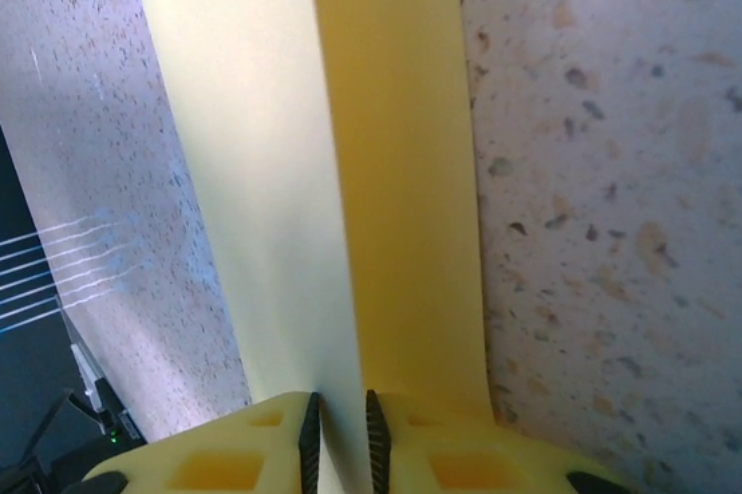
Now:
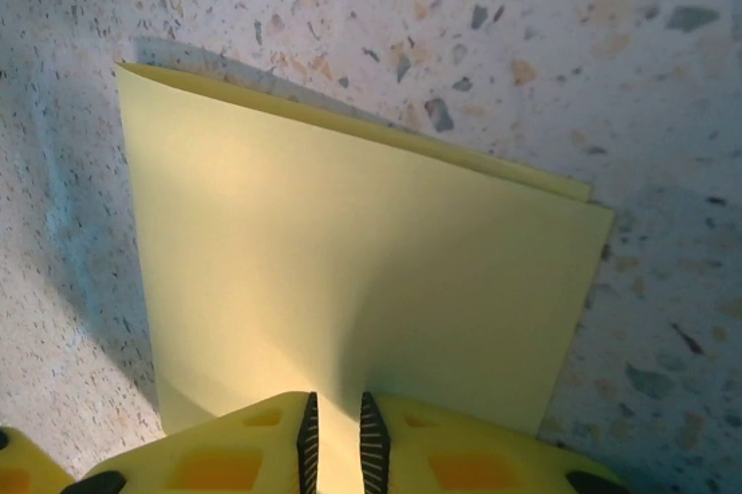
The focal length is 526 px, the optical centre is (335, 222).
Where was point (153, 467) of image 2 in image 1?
on the gripper
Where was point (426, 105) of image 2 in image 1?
moved
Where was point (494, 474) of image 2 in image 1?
on the gripper
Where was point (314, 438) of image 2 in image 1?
on the gripper
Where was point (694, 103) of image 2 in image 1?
out of view
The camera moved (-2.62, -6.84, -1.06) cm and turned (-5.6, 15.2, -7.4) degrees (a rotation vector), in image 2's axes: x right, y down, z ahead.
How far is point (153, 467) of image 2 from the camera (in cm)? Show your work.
In image 1: it moves with the camera, so can't triangulate
Depth by eye ≈ 6.3 cm
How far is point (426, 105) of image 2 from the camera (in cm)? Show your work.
In image 1: it moved, so can't triangulate
Depth by eye ≈ 6.9 cm
